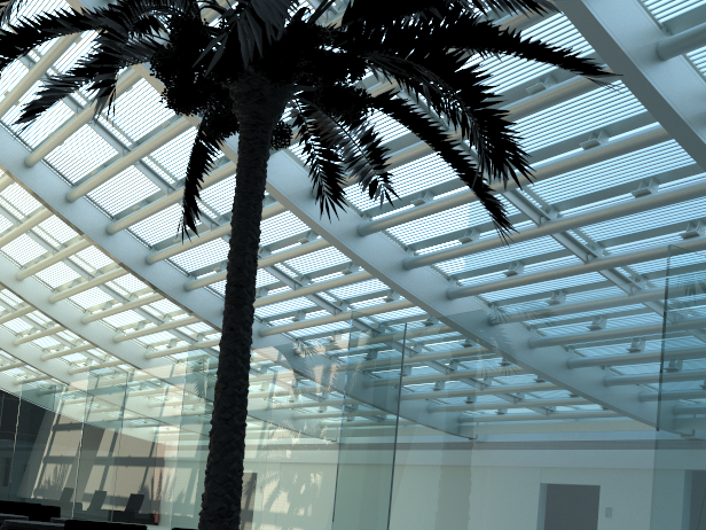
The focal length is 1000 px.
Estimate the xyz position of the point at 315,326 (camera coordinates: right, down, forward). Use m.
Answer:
(-0.72, 1.19, 19.37)

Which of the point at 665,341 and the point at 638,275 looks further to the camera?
the point at 638,275

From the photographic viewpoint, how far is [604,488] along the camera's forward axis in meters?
5.86

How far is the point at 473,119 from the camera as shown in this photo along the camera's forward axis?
7.40 m

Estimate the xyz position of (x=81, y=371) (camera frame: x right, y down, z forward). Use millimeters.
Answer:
(-8226, 3180, 29882)

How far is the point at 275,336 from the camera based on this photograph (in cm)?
2124

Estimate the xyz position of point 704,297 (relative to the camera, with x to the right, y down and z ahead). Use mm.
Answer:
(1835, 181, 5368)

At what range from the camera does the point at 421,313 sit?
717 inches

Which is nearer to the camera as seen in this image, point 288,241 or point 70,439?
point 70,439

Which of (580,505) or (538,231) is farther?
(538,231)

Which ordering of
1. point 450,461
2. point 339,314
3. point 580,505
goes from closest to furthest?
point 580,505, point 450,461, point 339,314

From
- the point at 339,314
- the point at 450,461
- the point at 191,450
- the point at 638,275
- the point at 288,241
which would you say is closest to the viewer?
the point at 450,461

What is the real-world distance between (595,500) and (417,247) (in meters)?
10.1

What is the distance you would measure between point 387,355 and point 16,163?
1299cm

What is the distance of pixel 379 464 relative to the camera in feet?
24.6

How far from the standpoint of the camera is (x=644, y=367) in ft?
19.2

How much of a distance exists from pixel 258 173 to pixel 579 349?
2.93 metres

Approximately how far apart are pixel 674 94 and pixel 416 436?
4.69 m

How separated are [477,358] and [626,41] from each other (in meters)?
4.15

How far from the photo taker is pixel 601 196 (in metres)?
12.9

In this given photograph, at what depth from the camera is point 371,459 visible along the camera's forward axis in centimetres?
745

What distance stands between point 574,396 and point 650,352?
0.60 meters

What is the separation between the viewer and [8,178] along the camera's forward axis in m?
19.6
